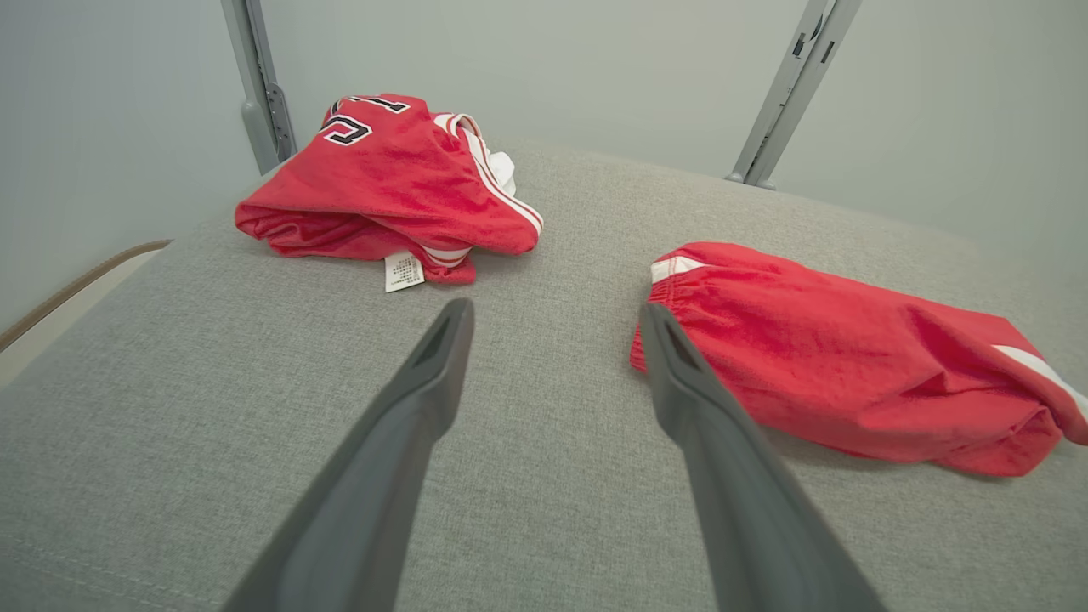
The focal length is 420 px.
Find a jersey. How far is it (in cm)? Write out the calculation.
Location: (392, 183)
Opposite edges: (293, 157), (538, 241)
Size in pixels = sqrt((538 - 293)**2 + (241 - 157)**2) = 259 px
Physical size ~ 16.8 cm
Depth = focal length * physical size / size in pixels = 420 * 16.8 / 259 = 27.2 cm
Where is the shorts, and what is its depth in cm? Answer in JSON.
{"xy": [850, 358], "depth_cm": 20.1}
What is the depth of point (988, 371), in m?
0.214
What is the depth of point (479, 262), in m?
0.301
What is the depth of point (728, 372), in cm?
21.4
